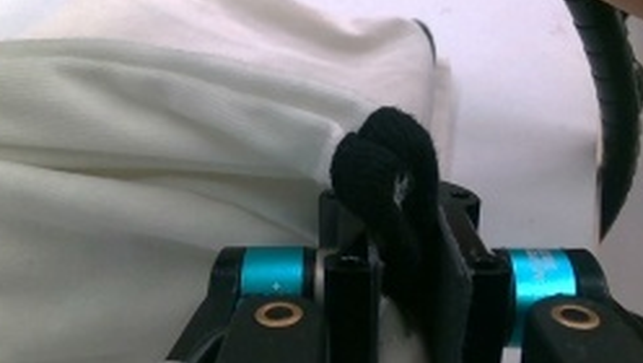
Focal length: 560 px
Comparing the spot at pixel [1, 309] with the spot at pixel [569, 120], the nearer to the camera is the spot at pixel [1, 309].
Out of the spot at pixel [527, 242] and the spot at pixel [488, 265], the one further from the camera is the spot at pixel [527, 242].
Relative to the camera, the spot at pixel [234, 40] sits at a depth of 10.8 in.
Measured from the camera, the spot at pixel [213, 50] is 10.5 in away.
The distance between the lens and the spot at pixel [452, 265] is 3.3 in.
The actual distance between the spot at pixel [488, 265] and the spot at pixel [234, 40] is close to 8.8 in.
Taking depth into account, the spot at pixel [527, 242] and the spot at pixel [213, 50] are 6.4 in apart.
